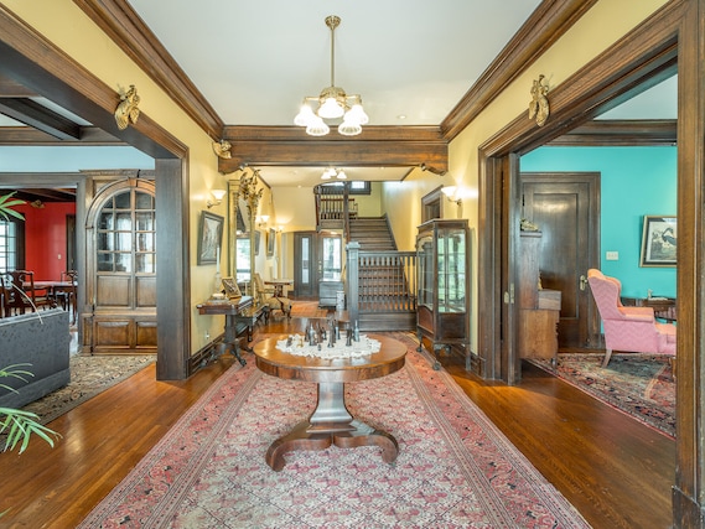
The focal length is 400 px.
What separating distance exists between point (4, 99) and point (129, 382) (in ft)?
10.3

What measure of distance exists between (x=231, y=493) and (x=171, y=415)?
4.59 ft

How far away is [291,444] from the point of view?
2565 mm

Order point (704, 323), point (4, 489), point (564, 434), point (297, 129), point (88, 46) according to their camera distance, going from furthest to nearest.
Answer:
point (297, 129) → point (564, 434) → point (88, 46) → point (4, 489) → point (704, 323)

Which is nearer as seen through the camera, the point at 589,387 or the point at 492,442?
the point at 492,442

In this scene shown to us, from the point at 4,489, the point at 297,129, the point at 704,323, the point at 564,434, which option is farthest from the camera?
the point at 297,129

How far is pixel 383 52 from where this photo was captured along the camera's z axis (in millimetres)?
3560

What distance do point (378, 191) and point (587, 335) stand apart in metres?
9.05

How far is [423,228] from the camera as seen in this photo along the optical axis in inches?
219

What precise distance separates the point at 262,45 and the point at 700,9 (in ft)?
9.51

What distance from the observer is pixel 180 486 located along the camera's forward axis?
2.29 meters

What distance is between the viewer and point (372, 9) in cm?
292

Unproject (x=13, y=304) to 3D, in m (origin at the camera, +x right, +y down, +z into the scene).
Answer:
(-5.95, 0.69, 6.73)

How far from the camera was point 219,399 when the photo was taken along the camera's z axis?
12.2 feet

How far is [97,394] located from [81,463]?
1.51 m

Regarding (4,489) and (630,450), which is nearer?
(4,489)

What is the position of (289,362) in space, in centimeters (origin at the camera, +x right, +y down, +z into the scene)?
(-39, 60, 244)

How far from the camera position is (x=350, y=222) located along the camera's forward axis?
12.1 metres

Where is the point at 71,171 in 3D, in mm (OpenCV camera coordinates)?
(-4048, -1336, 5556)

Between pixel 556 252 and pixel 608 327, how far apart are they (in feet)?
5.07

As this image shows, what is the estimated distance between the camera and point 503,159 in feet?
14.3

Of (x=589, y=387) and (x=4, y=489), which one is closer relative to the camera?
(x=4, y=489)

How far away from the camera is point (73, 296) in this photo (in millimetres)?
7567
